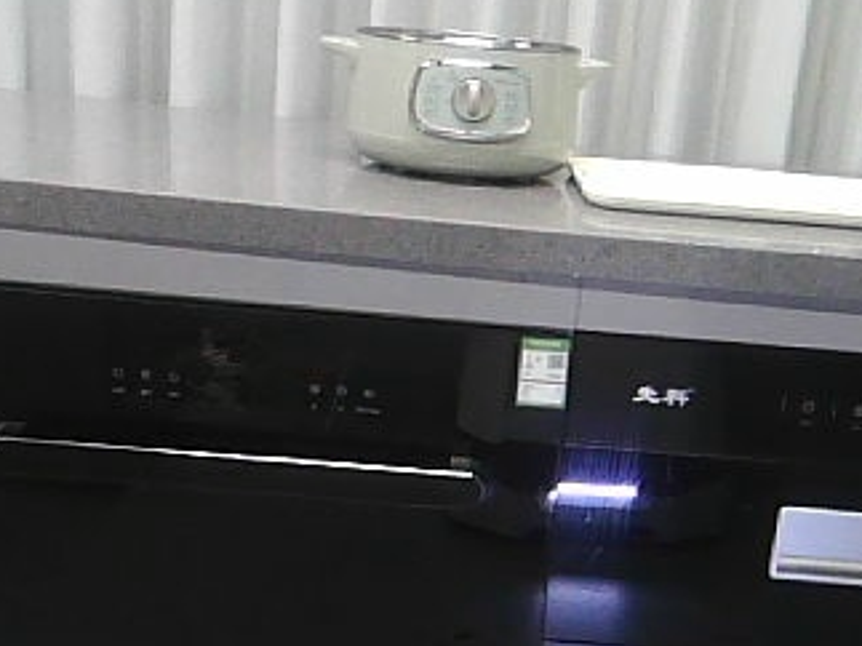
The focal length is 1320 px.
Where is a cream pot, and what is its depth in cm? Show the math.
Position in the image: (447, 102)
Opposite edges: (351, 94), (577, 114)
Size in pixels = sqrt((577 - 351)^2 + (114 - 94)^2) = 227 px
Actual size: about 22.8 cm
Distance = focal length * actual size / size in pixels = 1320 * 22.8 / 227 = 132.6 cm
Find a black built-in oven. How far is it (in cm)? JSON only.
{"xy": [849, 583], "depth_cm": 125.7}
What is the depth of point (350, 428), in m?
1.193
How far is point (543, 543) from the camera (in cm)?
123.4
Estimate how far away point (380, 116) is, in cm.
130.6
